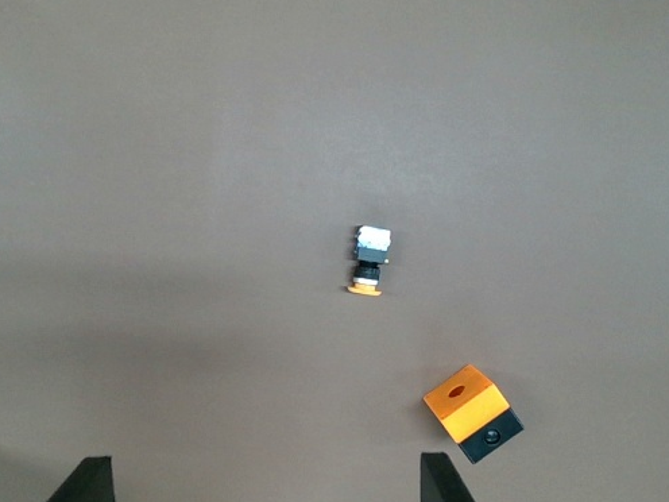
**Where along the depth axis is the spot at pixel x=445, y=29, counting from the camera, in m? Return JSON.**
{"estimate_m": 0.601}

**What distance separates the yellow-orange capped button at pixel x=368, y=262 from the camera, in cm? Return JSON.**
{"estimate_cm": 59.8}

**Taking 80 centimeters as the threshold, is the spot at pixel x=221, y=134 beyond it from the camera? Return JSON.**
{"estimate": false}

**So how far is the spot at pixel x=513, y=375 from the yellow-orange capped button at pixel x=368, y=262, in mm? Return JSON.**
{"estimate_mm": 233}

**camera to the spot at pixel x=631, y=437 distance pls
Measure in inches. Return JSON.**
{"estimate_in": 26.3}

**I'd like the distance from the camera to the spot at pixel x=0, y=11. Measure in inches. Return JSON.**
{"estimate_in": 21.6}

